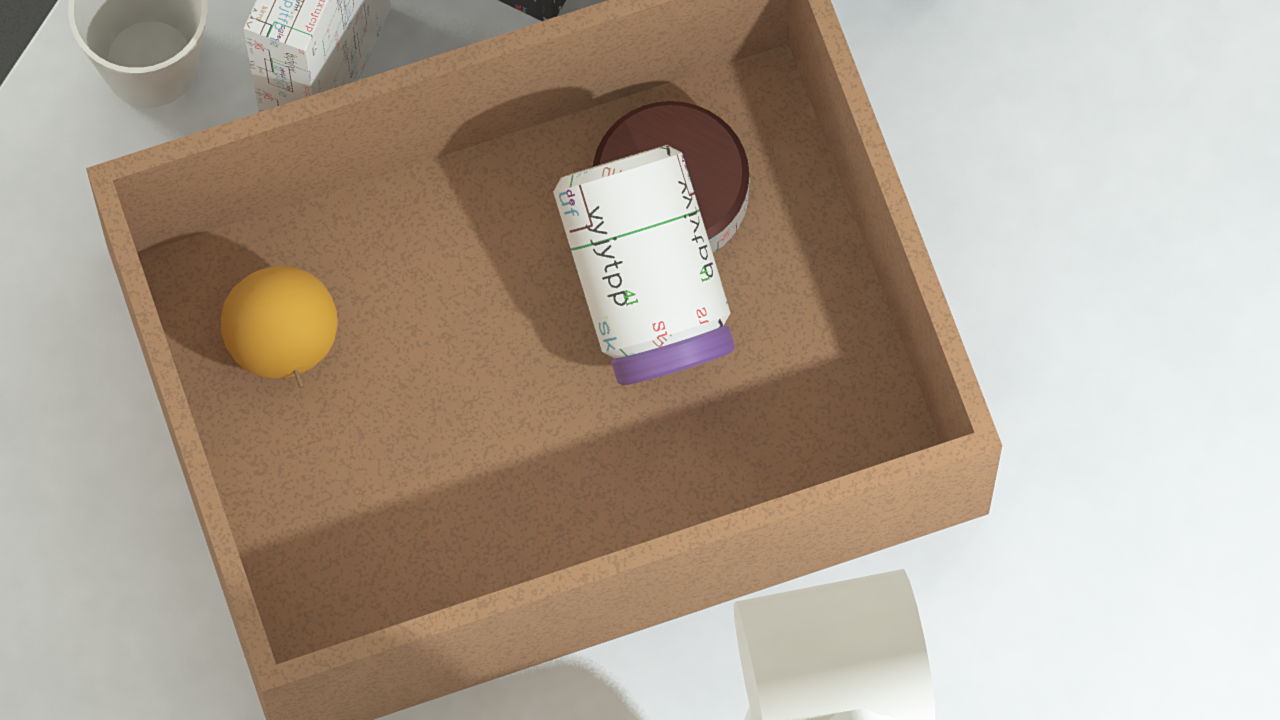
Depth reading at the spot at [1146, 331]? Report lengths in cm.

303 centimeters

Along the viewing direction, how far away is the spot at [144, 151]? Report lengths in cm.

294 centimeters

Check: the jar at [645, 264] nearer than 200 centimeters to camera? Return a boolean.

false

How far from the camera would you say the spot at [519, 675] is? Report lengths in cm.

297 centimeters

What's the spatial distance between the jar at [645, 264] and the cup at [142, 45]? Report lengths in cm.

33 centimeters

